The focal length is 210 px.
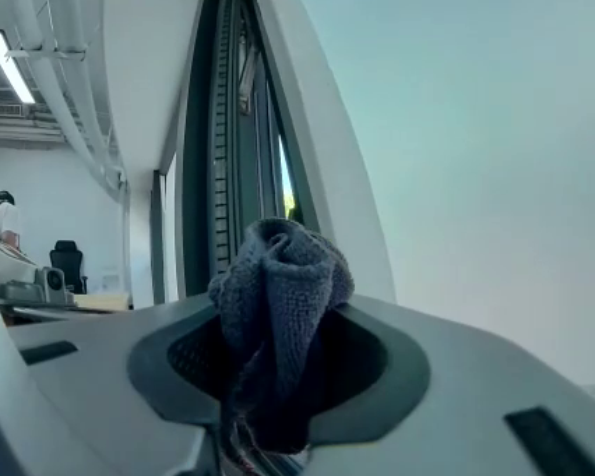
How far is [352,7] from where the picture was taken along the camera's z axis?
0.172 meters

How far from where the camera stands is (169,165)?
1.301 metres

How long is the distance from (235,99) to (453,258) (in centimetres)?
31.3

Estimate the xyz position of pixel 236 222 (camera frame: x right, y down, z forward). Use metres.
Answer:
(-0.067, -0.016, 0.228)

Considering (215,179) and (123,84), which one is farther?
(123,84)

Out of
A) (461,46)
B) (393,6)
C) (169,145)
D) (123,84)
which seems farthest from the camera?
(169,145)

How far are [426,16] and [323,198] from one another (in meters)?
0.264

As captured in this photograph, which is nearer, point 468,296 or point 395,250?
point 468,296

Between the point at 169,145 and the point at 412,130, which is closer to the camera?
the point at 412,130

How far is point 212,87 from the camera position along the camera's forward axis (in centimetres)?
22.0

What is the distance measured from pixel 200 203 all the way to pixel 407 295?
0.272m

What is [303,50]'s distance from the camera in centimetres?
24.7

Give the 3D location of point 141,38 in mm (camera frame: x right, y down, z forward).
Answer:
(-482, -581, 360)

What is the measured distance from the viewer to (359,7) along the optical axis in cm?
16.6

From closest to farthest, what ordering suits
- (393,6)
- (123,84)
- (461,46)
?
1. (461,46)
2. (393,6)
3. (123,84)

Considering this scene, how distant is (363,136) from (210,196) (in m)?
0.200

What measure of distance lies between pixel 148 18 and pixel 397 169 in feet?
2.446

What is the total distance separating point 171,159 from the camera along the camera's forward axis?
1251 millimetres

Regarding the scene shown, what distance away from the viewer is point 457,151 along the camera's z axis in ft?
0.543

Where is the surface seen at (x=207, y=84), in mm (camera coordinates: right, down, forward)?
(-127, -209, 228)

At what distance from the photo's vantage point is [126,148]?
41.19 inches

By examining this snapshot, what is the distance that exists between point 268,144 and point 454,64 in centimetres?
26.4

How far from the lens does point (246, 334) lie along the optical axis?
0.253 ft
